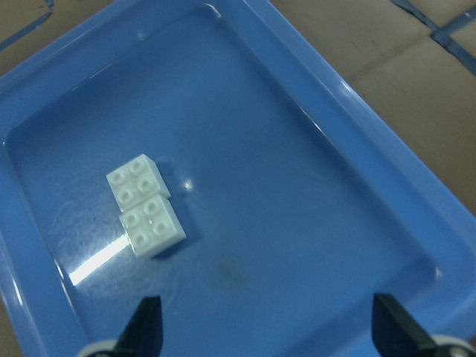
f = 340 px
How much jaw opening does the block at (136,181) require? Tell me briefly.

Side to side, the width of the block at (136,181) is about 0.034 metres.

